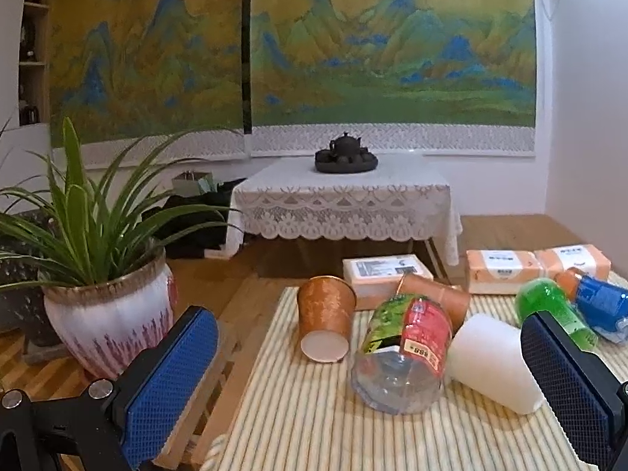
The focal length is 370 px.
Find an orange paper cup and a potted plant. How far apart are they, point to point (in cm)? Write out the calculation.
Orange paper cup: pixel (326, 299), depth ≈ 40.3 cm
Potted plant: pixel (95, 250), depth ≈ 30.3 cm
Offset across the image ≈ 24.1 cm
Depth offset = 40.3 − 30.3 = 10.0 cm
Straight-line distance = √(offset across the image² + depth offset²) = √(24.1² + 10.0²) = 26.1 cm
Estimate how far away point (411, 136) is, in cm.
183.7
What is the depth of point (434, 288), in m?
0.428
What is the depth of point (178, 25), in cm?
163.2
